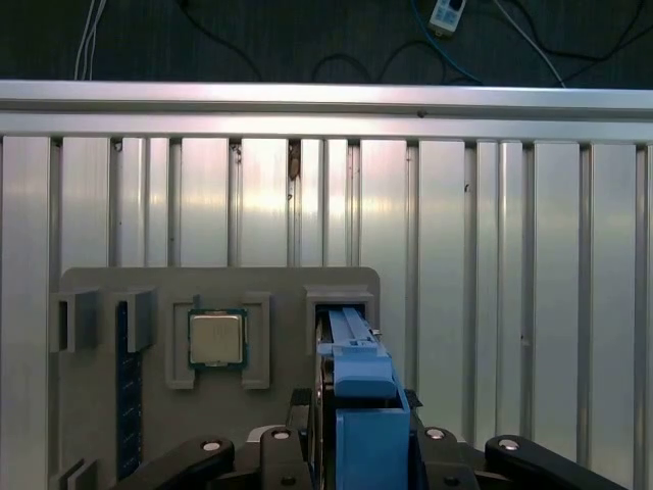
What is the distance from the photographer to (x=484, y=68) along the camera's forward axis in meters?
1.124

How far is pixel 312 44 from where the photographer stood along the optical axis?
1116mm

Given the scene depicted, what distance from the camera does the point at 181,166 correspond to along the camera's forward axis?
0.895 feet

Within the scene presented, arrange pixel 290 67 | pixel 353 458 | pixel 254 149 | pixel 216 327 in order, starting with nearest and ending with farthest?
pixel 353 458 → pixel 216 327 → pixel 254 149 → pixel 290 67

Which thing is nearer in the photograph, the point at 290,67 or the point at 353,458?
the point at 353,458

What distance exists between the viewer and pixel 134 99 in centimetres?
27.0

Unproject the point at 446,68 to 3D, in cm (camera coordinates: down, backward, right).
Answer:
(-50.9, -112.1, 33.9)

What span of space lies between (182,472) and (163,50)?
125.8 cm

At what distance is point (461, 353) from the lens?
274 mm

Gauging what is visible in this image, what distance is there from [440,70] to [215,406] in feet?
3.680

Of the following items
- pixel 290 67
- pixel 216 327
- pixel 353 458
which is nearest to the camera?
pixel 353 458

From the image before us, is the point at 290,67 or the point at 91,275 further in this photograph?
the point at 290,67

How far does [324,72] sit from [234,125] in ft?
3.078

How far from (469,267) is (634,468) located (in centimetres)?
17.9

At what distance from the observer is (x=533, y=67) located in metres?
1.127

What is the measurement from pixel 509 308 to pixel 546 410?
0.075 meters

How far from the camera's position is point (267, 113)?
0.902 ft

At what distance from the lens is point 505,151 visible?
276 millimetres

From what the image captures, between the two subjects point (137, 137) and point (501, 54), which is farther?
point (501, 54)

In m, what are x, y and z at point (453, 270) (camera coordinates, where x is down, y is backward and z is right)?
(0.013, -0.275, 0.087)

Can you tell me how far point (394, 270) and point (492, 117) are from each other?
0.127 meters

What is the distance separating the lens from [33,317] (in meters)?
0.269

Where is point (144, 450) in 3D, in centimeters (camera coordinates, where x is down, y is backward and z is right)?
(13.0, -26.0, -11.7)
